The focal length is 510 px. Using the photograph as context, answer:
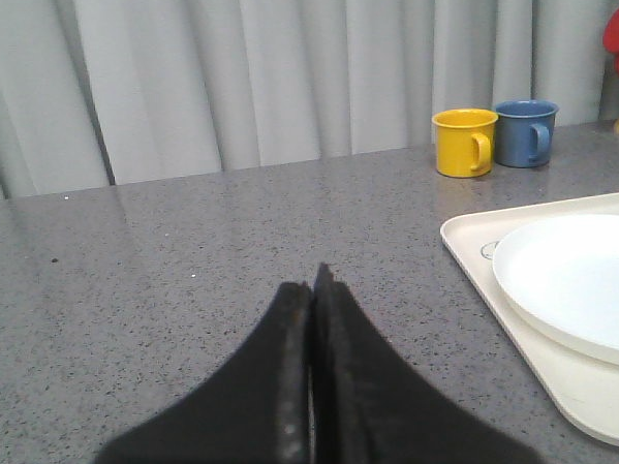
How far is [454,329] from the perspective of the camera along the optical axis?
379mm

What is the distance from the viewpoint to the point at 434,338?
37.2cm

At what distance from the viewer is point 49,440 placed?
0.33 metres

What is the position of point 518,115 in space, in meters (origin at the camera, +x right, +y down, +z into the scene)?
(0.269, -0.150, 0.646)

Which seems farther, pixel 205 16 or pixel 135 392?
pixel 205 16

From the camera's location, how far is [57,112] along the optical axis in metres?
0.68

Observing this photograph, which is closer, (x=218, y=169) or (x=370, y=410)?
(x=370, y=410)

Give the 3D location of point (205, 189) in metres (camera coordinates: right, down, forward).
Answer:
(-0.141, -0.057, 0.682)

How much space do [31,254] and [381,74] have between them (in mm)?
492

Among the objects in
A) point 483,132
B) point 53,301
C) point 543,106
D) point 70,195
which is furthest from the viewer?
point 70,195

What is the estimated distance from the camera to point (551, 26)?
697mm

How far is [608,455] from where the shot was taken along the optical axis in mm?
276

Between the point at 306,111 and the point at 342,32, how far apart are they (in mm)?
117

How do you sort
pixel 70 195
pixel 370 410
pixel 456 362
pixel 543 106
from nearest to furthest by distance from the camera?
pixel 370 410
pixel 456 362
pixel 543 106
pixel 70 195

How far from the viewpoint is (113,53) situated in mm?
645

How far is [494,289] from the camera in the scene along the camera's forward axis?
0.41m

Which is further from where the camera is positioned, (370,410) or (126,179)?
(126,179)

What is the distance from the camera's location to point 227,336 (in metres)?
0.40

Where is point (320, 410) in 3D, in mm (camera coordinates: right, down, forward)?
(2, 32, 95)

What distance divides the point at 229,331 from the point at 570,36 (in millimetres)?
624

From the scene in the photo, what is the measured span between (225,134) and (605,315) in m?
0.53

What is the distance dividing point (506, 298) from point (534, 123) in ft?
1.00

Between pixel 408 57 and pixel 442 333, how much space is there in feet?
1.51
